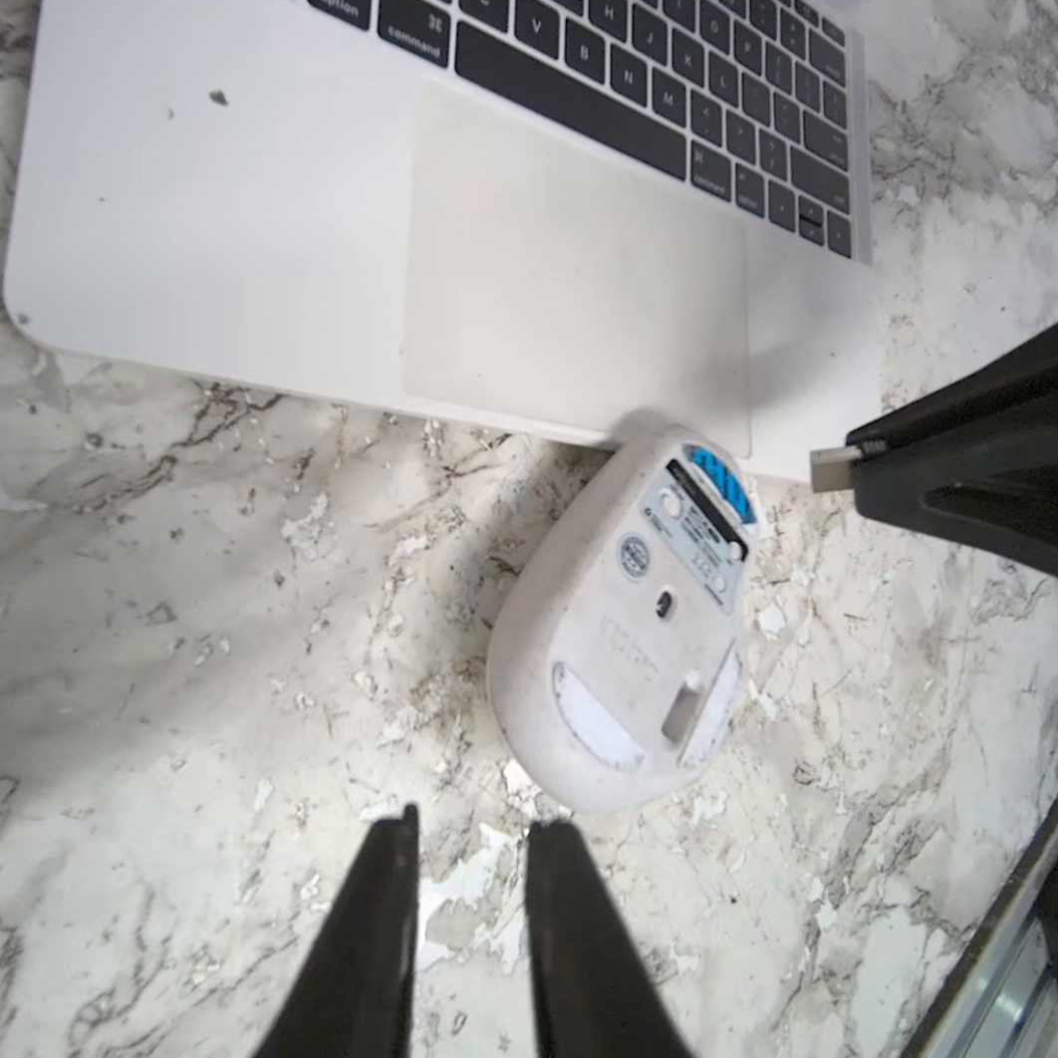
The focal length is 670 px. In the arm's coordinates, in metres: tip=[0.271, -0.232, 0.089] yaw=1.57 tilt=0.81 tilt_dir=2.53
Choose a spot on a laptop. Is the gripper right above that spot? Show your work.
Laptop: at (445, 126)
Spot straight below the gripper: (303, 745)
Error right in the picture: about 0.030 m
Error up in the picture: about 0.156 m
Picture right, in the arm's axes = (cos(yaw), sin(yaw)) = (cos(1.57), sin(1.57)) = (0.001, 1.000)
Picture up, in the arm's axes = (-sin(yaw), cos(yaw)) = (-1.000, 0.001)
Move = error right * picture right + error up * picture up = 0.030 * (0.001, 1.000) + 0.156 * (-1.000, 0.001) = (-0.156, 0.030) m
New position = tip + move = (0.271, -0.232) + (-0.156, 0.030) = (0.115, -0.202) m
Distance to move = sqrt((-0.156)^2 + 0.030^2) = 0.159 m
Lined up (within 0.02 m)? 0.159 >= 0.02, so no
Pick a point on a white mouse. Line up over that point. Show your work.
White mouse: at (618, 628)
Spot straight below the gripper: (303, 745)
Error right in the picture: about 0.067 m
Error up in the picture: about 0.026 m
Picture right, in the arm's axes = (cos(yaw), sin(yaw)) = (cos(1.57), sin(1.57)) = (0.001, 1.000)
Picture up, in the arm's axes = (-sin(yaw), cos(yaw)) = (-1.000, 0.001)
Move = error right * picture right + error up * picture up = 0.067 * (0.001, 1.000) + 0.026 * (-1.000, 0.001) = (-0.026, 0.067) m
New position = tip + move = (0.271, -0.232) + (-0.026, 0.067) = (0.245, -0.165) m
Distance to move = sqrt((-0.026)^2 + 0.067^2) = 0.072 m
Lined up to begin with (within 0.02 m)? 0.072 >= 0.02, so no
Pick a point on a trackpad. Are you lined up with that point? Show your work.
Trackpad: at (578, 275)
Spot straight below the gripper: (303, 745)
Error right in the picture: about 0.078 m
Error up in the picture: about 0.126 m
Picture right, in the arm's axes = (cos(yaw), sin(yaw)) = (cos(1.57), sin(1.57)) = (0.001, 1.000)
Picture up, in the arm's axes = (-sin(yaw), cos(yaw)) = (-1.000, 0.001)
Move = error right * picture right + error up * picture up = 0.078 * (0.001, 1.000) + 0.126 * (-1.000, 0.001) = (-0.126, 0.078) m
New position = tip + move = (0.271, -0.232) + (-0.126, 0.078) = (0.145, -0.154) m
Distance to move = sqrt((-0.126)^2 + 0.078^2) = 0.148 m
Lined up (within 0.02 m)? 0.148 >= 0.02, so no
